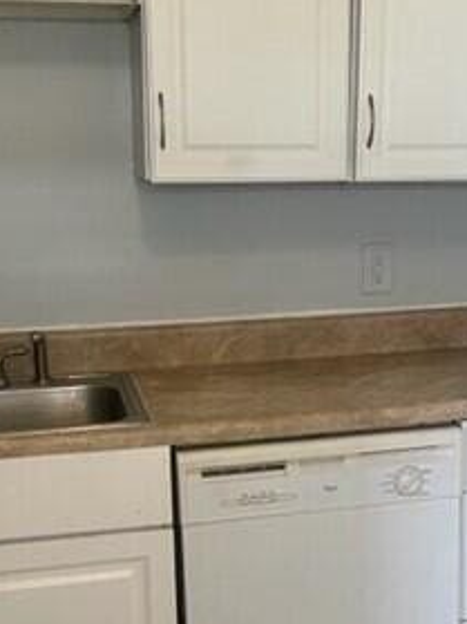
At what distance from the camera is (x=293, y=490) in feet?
6.20

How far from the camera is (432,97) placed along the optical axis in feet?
7.14

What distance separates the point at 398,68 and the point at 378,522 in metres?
0.97

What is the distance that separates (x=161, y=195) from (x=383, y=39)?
0.63 metres

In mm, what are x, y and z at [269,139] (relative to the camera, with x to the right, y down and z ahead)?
(78, -363, 2132)

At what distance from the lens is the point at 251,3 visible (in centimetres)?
208

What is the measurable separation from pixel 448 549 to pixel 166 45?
118 centimetres

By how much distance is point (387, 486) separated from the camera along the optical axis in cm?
193

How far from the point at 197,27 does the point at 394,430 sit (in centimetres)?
91

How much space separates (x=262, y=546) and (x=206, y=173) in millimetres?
795

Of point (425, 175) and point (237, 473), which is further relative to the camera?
point (425, 175)

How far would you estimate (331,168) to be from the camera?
217cm

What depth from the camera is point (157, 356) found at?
2399mm

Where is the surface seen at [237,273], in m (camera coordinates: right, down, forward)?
(0.01, -0.09, 2.46)

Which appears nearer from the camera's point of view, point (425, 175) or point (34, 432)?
point (34, 432)

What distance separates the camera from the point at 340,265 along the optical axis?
8.22ft

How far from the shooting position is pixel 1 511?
5.85 ft

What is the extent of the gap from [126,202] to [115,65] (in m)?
0.31

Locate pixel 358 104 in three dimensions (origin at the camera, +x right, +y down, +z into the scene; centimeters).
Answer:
(27, -44, 215)

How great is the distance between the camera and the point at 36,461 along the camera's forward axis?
1785 millimetres

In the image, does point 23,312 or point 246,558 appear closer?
point 246,558
